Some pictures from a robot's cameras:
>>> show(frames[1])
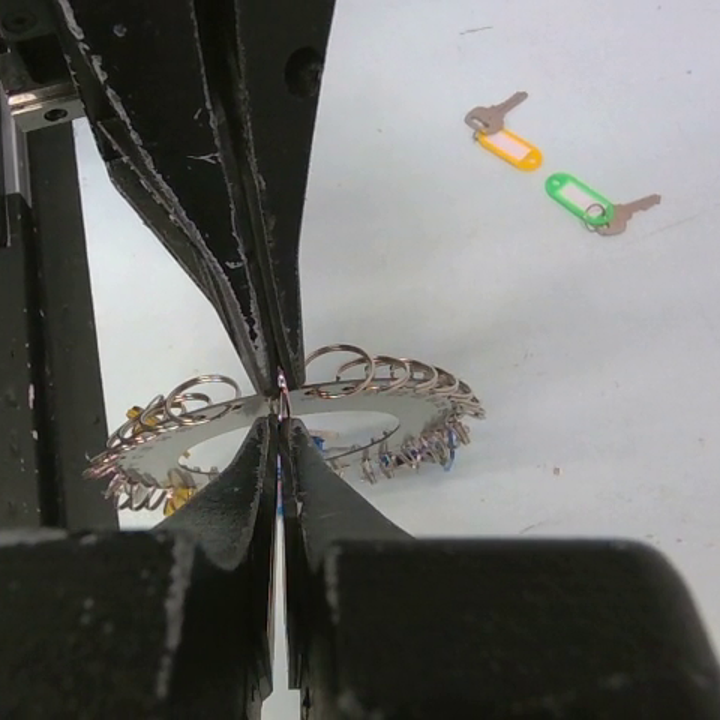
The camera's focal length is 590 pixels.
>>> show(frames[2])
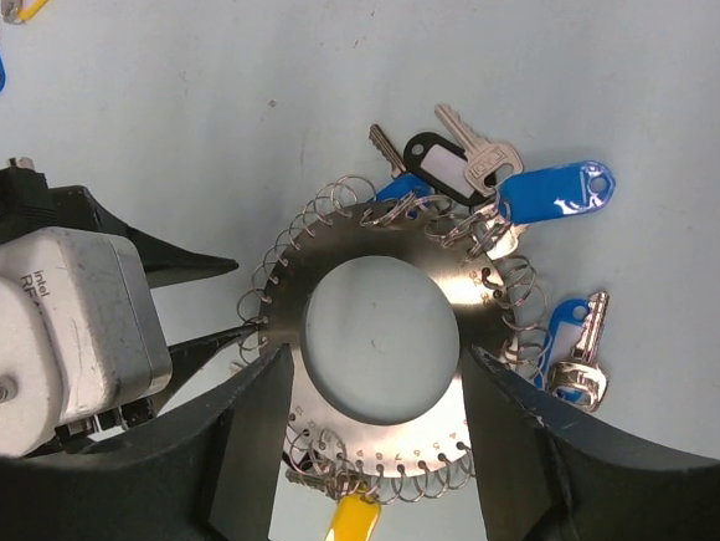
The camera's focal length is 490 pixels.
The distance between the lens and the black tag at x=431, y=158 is 24 centimetres.
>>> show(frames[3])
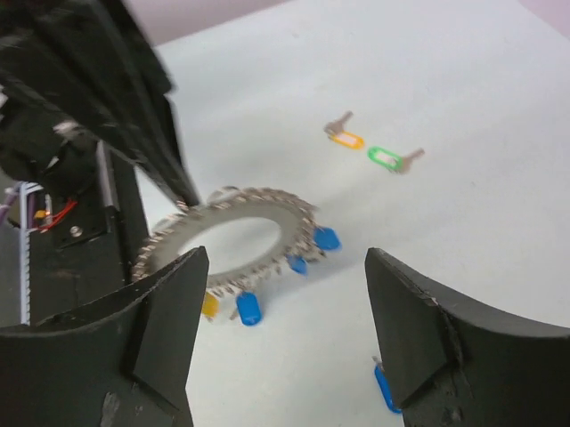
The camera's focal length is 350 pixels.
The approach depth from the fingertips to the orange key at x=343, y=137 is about 32 centimetres.
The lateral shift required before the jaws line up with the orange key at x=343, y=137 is 8 centimetres to the right.
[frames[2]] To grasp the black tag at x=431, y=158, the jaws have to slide right.
